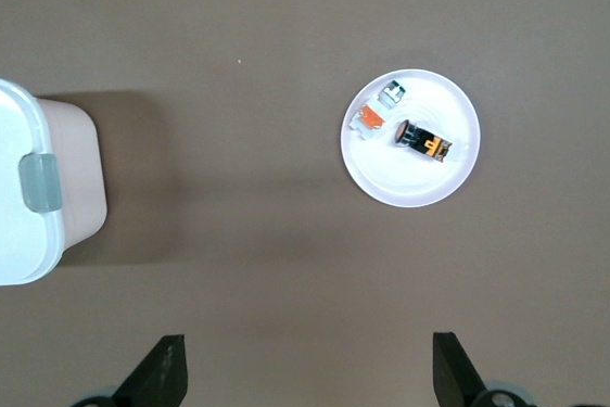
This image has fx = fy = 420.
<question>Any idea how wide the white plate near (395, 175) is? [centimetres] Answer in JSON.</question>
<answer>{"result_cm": 18.5}</answer>
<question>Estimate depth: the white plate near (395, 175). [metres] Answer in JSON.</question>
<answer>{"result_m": 0.586}</answer>
